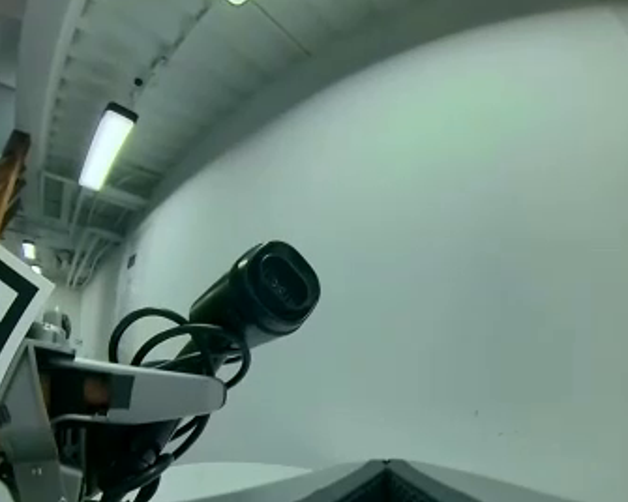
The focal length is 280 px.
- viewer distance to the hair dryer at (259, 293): 7.8 inches
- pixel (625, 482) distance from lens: 8.0 inches
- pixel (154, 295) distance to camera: 81.4 inches
